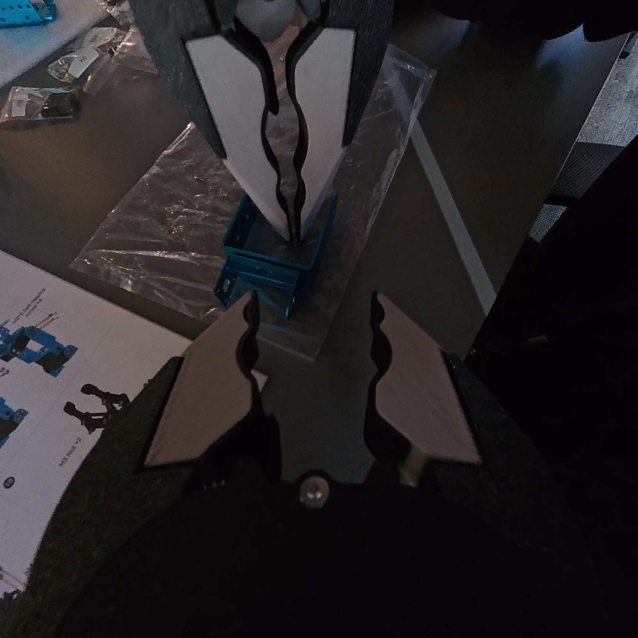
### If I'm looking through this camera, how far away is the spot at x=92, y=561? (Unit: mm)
About 46 millimeters

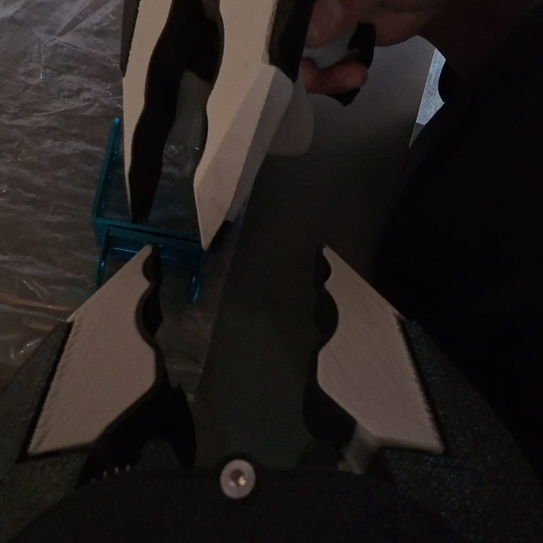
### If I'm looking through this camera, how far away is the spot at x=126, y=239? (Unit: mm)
About 137 millimeters

